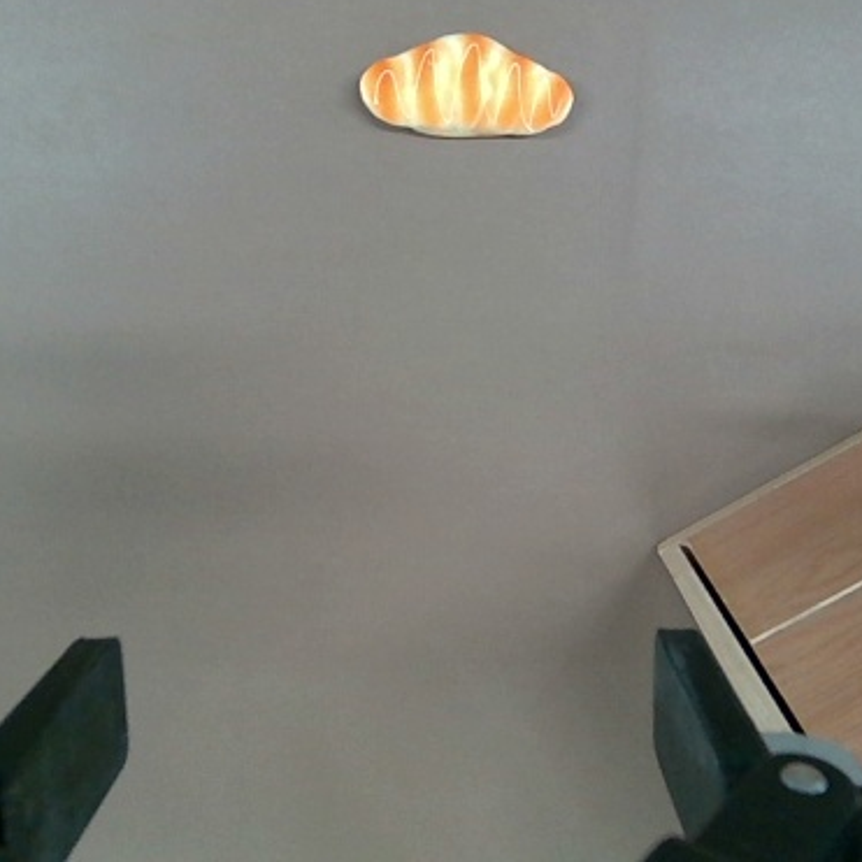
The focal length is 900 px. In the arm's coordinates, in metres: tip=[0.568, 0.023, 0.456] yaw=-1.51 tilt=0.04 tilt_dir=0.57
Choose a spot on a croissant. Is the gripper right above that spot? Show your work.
Croissant: pixel (468, 89)
Going straight down, the gripper lands at: (442, 308)
Gap right in the image ≈ 0.019 m
Gap up in the image ≈ 0.141 m
Image right, in the arm's axes = (cos(yaw), sin(yaw)) = (cos(-1.51), sin(-1.51)) = (0.061, -0.998)
Image up, in the arm's axes = (-sin(yaw), cos(yaw)) = (0.998, 0.061)
Move = gap right · image right + gap up · image up = 0.019 · (0.061, -0.998) + 0.141 · (0.998, 0.061) = (0.142, -0.010) m
New position = tip + move = (0.568, 0.023) + (0.142, -0.010) = (0.710, 0.013) m
Distance to move = √(0.142² + (-0.010)²) = 0.142 m
Lined up (within 0.02 m)? 0.142 ≥ 0.02, so no
